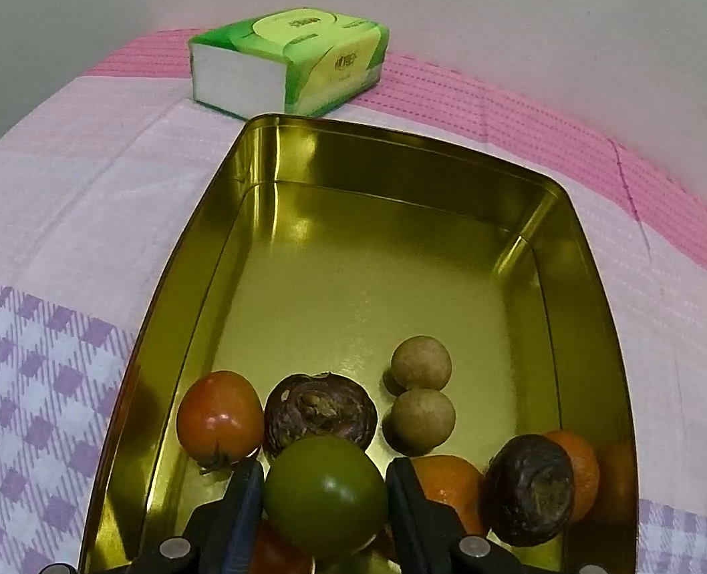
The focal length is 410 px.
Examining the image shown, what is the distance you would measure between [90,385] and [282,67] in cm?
21.1

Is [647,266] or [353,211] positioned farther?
[647,266]

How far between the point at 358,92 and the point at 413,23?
140mm

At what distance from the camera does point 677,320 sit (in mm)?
236

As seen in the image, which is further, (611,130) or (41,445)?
(611,130)

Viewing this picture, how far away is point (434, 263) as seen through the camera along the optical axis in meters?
0.214

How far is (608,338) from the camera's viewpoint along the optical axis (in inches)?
5.86

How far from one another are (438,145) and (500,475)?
0.163 meters

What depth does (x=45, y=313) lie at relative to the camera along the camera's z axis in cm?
16.2

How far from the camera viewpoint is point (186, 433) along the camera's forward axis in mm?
121

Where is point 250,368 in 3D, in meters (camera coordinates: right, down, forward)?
(-0.042, 0.033, 0.163)

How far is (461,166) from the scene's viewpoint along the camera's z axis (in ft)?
0.697

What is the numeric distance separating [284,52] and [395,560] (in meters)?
0.277

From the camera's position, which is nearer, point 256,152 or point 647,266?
point 256,152

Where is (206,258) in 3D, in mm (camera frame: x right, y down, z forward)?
(-61, -13, 167)

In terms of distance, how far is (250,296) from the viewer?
0.184 metres

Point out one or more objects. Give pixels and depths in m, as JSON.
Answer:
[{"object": "gold toffee tin", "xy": [382, 205], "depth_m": 0.234}, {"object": "green fruit", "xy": [325, 497], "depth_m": 0.089}, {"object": "green tissue pack", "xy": [289, 61], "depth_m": 0.229}]

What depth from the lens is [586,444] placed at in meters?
0.132
